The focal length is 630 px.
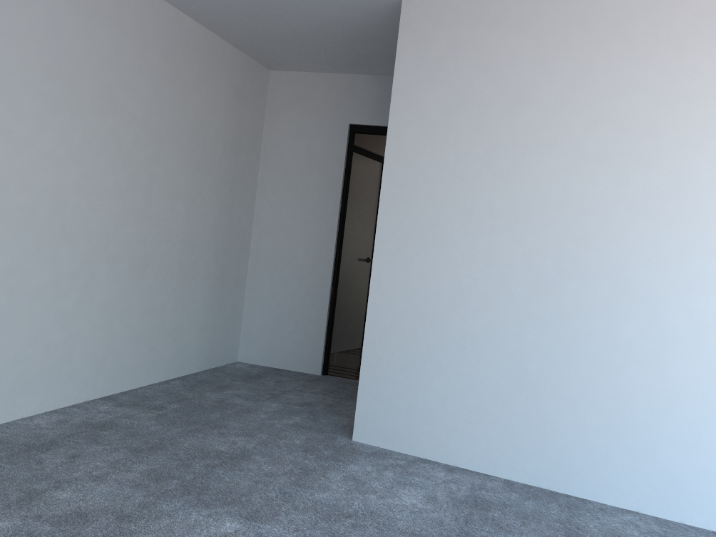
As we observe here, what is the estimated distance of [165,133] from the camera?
4.27m

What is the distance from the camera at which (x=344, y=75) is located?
5.20 metres

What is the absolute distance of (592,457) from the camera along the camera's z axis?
2949mm

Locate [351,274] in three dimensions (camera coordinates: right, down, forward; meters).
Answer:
(-0.06, 0.06, 6.54)

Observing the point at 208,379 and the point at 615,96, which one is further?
the point at 208,379

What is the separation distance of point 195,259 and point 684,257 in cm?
334

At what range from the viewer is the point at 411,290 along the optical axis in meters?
3.43

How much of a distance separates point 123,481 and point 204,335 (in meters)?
2.26

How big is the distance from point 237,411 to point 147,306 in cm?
97

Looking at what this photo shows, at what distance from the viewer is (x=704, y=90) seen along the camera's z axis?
9.00 feet

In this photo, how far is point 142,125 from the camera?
4.06 metres

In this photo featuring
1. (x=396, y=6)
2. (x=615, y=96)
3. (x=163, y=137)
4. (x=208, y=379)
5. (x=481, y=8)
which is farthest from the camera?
(x=208, y=379)

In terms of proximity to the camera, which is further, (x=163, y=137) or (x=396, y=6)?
(x=163, y=137)

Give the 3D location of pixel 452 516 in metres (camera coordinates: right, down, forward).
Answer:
(0.40, 1.05, 2.64)

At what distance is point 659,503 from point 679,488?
0.38 ft

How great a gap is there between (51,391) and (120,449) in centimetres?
78

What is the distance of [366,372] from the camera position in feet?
11.6

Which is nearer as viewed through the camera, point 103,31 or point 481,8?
point 481,8

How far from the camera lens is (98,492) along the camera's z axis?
2633 mm

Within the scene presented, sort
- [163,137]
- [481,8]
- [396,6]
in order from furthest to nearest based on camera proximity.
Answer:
[163,137] > [396,6] > [481,8]

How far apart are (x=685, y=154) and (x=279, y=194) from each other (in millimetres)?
3411

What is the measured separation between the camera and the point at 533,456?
10.1ft

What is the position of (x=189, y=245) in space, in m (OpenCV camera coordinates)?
(-1.20, -0.17, 4.67)
